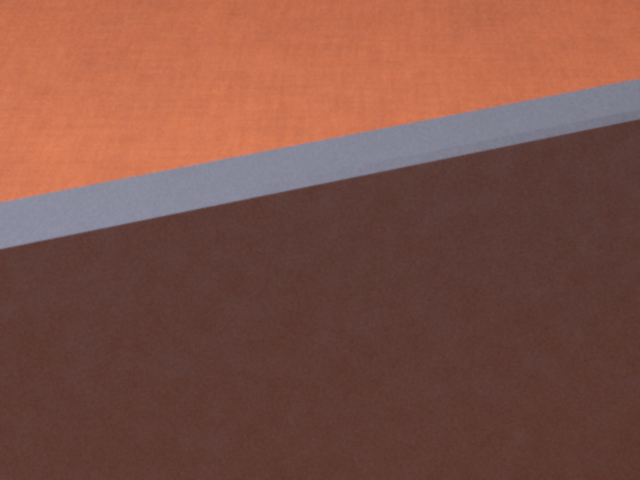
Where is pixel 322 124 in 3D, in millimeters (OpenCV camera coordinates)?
(1, -55, 695)

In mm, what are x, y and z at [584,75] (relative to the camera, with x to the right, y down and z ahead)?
(134, -83, 739)

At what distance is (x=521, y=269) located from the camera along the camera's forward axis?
23.0 centimetres

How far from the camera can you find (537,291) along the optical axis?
0.24m

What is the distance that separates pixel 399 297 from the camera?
0.22 m

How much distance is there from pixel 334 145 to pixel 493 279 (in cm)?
4.3

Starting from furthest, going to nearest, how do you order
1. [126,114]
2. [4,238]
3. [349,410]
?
[126,114], [349,410], [4,238]

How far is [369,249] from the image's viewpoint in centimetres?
21.2

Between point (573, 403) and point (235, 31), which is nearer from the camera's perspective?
point (573, 403)

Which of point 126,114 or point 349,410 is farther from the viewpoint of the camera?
point 126,114

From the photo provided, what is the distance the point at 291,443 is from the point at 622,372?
66 mm

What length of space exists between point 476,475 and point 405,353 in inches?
1.99

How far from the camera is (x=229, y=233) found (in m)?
0.20

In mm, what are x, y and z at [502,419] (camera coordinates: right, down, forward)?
(33, 32, 264)

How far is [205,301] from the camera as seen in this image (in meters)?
0.21

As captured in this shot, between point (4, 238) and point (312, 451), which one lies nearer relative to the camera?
point (4, 238)

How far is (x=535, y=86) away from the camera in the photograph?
72.8 centimetres

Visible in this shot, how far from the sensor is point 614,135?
0.21m

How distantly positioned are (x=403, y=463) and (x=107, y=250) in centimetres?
9.2

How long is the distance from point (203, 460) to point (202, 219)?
58 millimetres

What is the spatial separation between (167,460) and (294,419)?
2.2cm

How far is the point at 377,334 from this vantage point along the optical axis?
0.751 ft

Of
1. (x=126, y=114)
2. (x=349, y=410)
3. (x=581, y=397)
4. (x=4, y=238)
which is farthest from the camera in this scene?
(x=126, y=114)
